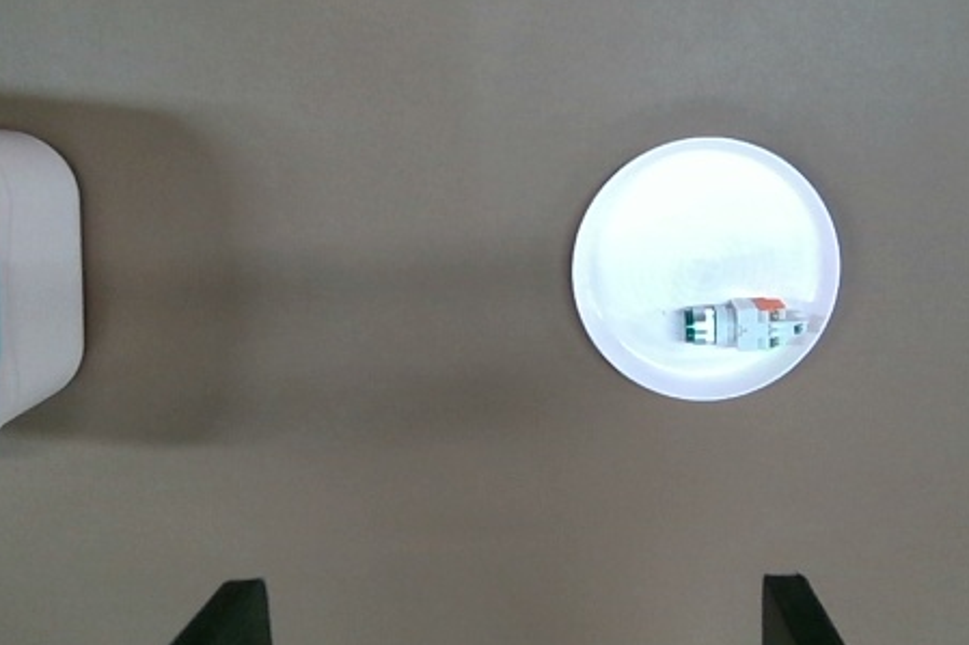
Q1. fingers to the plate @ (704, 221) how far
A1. Distance is 44.3cm.

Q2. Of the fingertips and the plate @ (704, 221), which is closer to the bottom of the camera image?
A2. The fingertips are nearer the bottom of the camera image than the plate @ (704, 221).

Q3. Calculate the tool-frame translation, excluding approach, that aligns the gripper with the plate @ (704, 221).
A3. Go 10.7cm to the right and 5.7cm up.

